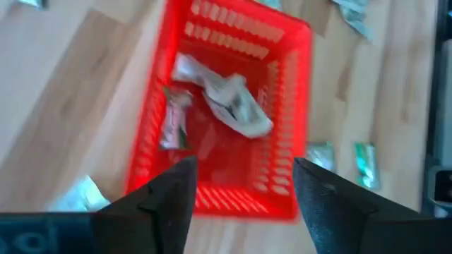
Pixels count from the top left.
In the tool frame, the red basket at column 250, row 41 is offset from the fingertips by 9 mm to the right, 59 mm up and 118 mm forward.
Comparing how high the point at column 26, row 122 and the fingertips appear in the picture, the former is higher.
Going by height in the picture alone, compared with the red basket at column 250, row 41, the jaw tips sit lower.
